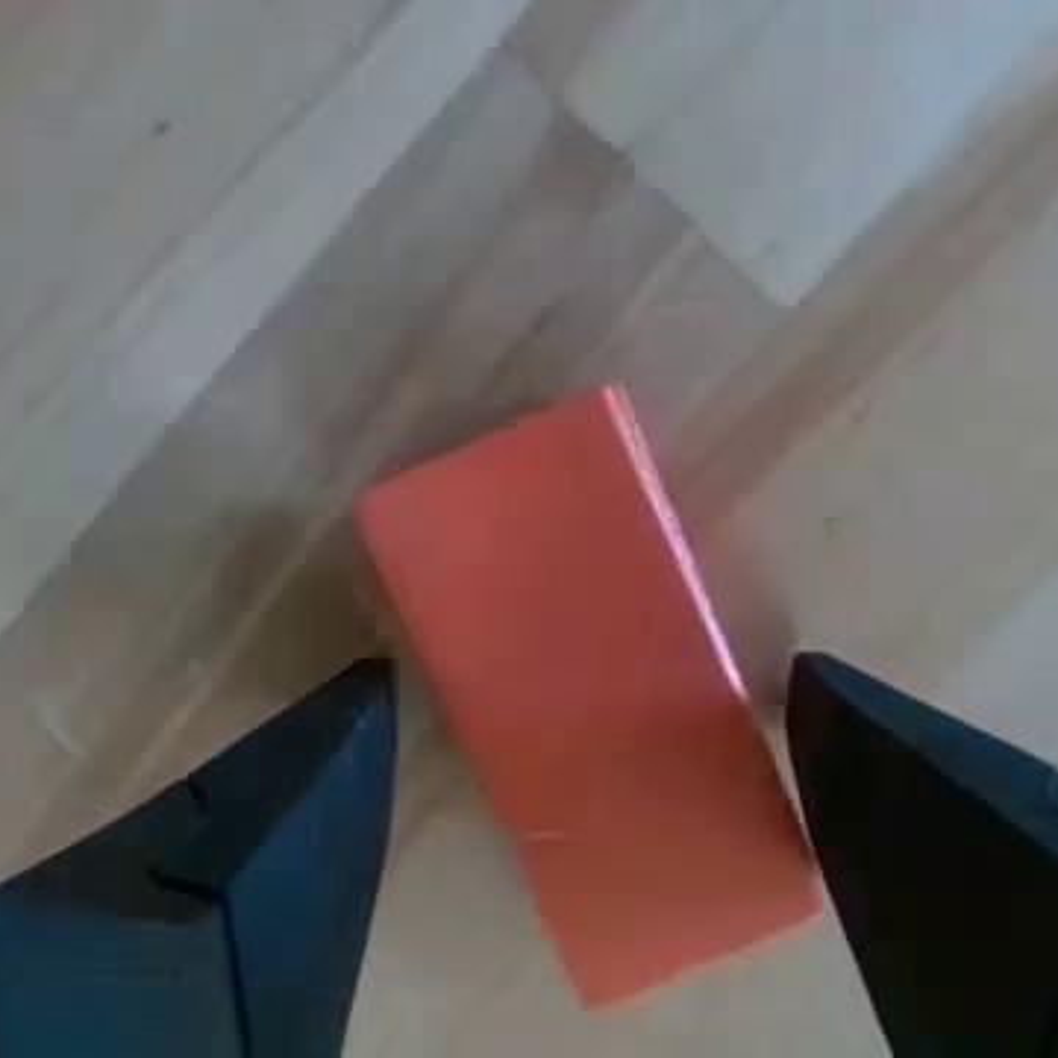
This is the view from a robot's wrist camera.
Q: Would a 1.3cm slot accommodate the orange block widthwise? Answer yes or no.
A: no
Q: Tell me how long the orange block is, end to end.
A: 6.0cm
